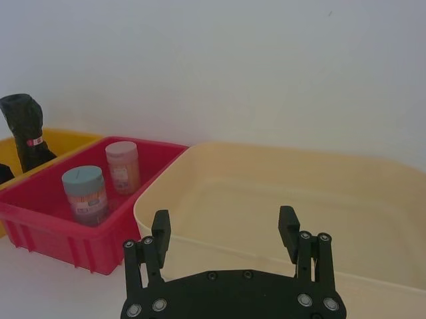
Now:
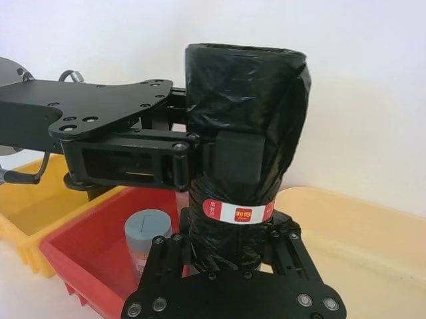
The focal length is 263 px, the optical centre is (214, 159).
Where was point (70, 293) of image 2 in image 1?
[17, 246]
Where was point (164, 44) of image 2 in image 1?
[82, 37]
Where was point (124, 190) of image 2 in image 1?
[59, 161]
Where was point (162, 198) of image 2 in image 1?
hidden
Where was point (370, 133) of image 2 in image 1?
[248, 89]
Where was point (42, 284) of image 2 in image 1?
out of view
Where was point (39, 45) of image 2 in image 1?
out of view
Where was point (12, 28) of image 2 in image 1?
out of view
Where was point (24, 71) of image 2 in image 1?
out of view
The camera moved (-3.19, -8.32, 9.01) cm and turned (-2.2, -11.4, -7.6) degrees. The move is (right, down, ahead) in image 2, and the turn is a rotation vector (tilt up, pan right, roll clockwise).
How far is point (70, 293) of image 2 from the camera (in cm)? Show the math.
In image 1: (17, 246)
Lens distortion: small
Without the rotation = (17, 246) rotated by (2.2, 11.4, 7.6) degrees = (83, 205)
Parallax in y = 205 − 293 = -88 px
Pixels from centre = 205 − 159 = 46 px
Depth = (focal length × move down − pixels from centre × move ahead) ÷ parallax = (263 × (-8.32) − 46 × 9.01) ÷ (-88) = (-2188.16 − 414.46) ÷ (-88) = -2602.62 ÷ (-88) = 29.6 cm
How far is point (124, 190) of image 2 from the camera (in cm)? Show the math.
In image 1: (59, 161)
Lens distortion: small
Without the rotation = (59, 161) rotated by (2.2, 11.4, 7.6) degrees = (124, 136)
Parallax in y = 136 − 190 = -54 px
Pixels from centre = 136 − 159 = -23 px
Depth = (focal length × move down − pixels from centre × move ahead) ÷ parallax = (263 × (-8.32) − (-23) × 9.01) ÷ (-54) = (-2188.16 − (-207.23)) ÷ (-54) = -1980.93 ÷ (-54) = 36.7 cm
